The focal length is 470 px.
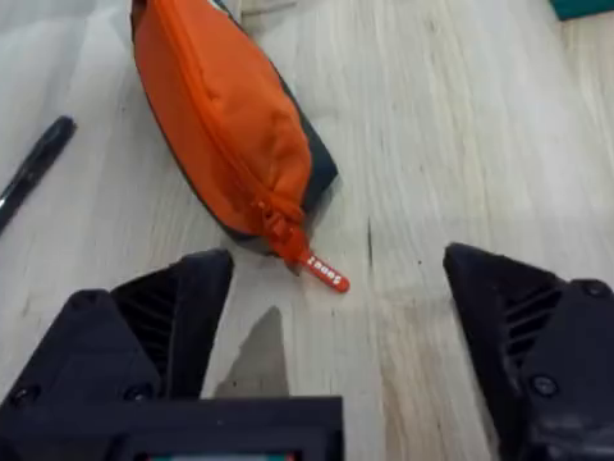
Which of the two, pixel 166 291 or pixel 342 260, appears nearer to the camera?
pixel 166 291

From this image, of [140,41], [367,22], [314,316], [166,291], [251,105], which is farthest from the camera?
[367,22]

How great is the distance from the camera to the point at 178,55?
23.0 centimetres

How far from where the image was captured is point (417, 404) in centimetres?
22.2

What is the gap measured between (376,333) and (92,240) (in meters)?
0.19

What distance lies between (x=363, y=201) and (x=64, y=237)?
195 mm

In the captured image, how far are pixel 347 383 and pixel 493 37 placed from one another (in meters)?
0.25

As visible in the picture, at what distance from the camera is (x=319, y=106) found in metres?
0.32

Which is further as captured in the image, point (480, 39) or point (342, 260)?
point (480, 39)

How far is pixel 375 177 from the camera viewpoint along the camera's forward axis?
0.931 ft

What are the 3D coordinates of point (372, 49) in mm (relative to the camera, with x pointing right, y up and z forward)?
(47, 130, 331)

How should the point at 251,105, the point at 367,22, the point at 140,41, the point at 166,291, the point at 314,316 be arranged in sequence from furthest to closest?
the point at 367,22, the point at 140,41, the point at 314,316, the point at 251,105, the point at 166,291

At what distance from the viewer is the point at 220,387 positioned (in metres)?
0.25

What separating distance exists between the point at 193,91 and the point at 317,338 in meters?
0.14

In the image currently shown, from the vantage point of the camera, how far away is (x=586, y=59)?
0.29m

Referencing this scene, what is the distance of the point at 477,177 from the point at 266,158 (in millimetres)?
125

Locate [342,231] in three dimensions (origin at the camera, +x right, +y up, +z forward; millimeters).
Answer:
(21, 0, 272)

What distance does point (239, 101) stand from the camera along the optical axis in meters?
0.23

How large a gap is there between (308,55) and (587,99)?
0.619 feet

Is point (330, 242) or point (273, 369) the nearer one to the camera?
point (273, 369)

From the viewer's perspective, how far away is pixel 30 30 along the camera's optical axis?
42.5 cm

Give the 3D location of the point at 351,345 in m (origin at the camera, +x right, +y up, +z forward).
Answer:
(0.023, -0.059, 0.242)

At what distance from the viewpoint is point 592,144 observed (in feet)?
0.86
